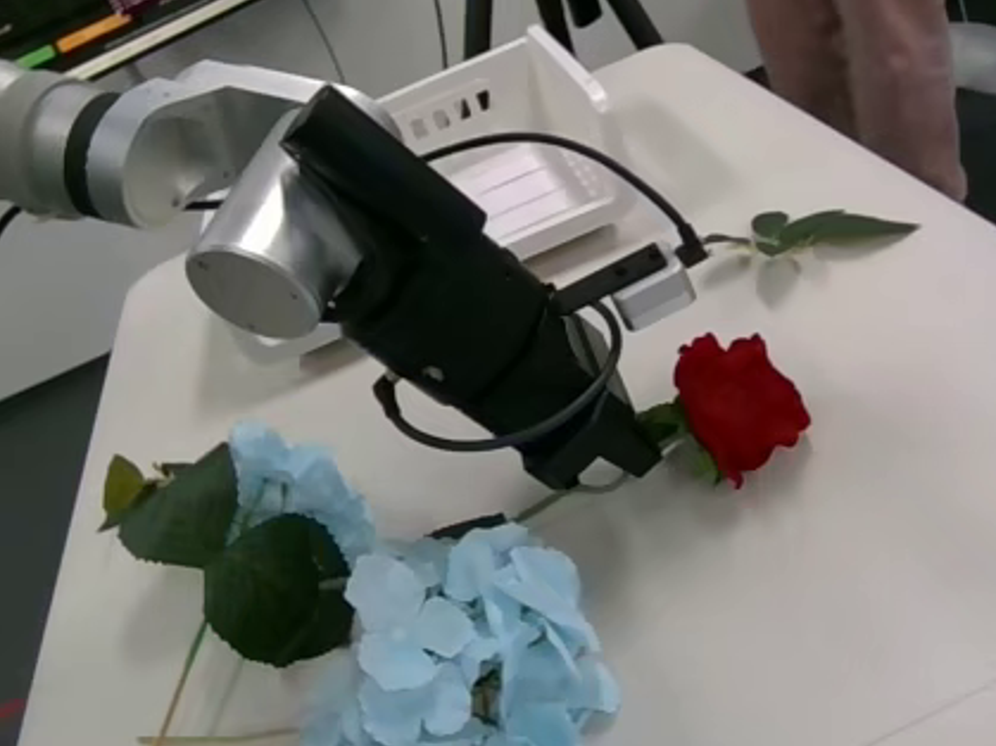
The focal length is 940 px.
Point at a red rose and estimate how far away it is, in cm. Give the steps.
Pixel: (738, 405)
Endpoints: (694, 340), (772, 450)
Size in pixels = sqrt((772 - 694)^2 + (450 - 340)^2) = 135 px
Physical size: about 7.6 cm
Distance = focal length * physical size / size in pixels = 940 * 7.6 / 135 = 52.9 cm
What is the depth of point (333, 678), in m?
0.426
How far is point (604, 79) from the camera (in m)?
1.121
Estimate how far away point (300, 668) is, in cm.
54.5
